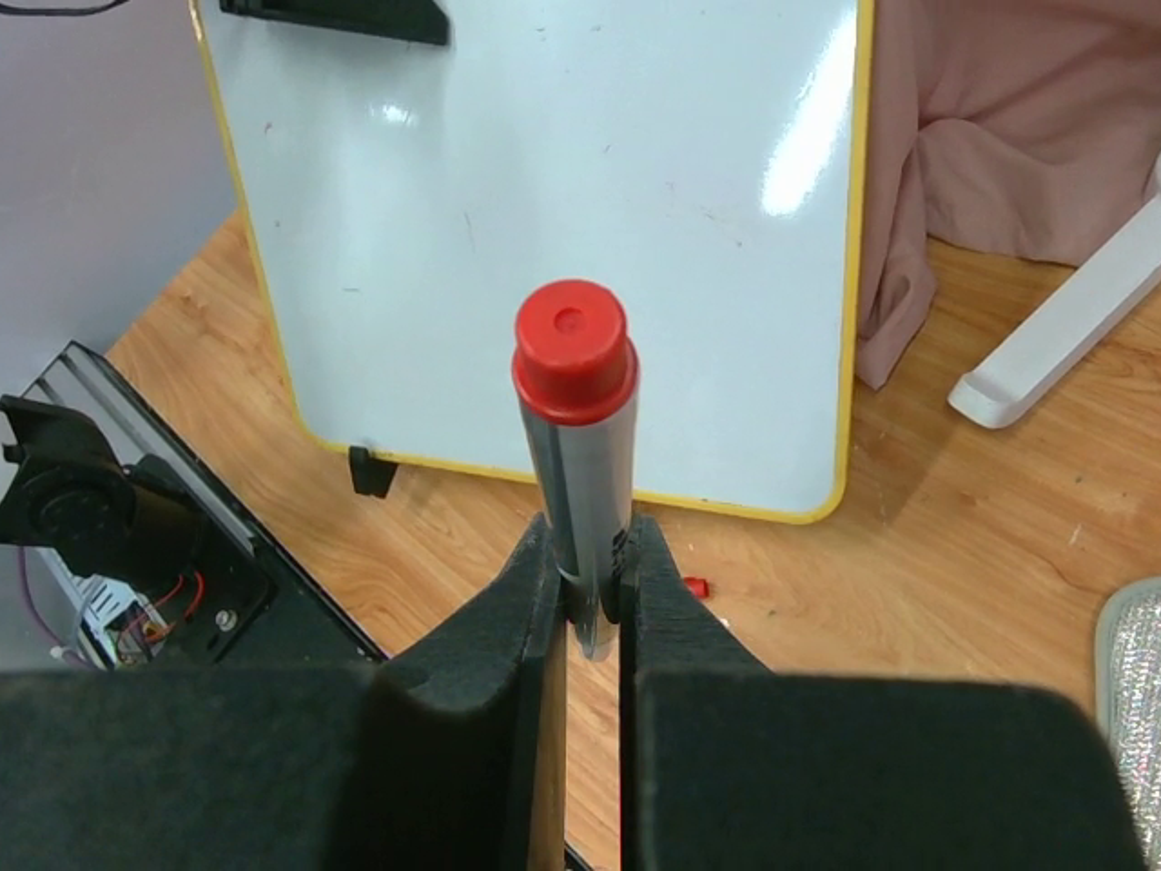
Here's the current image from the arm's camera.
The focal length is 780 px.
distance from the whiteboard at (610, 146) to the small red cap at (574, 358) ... 11.8 inches
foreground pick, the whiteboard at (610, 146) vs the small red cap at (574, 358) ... the small red cap
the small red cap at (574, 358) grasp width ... 0.4 inches
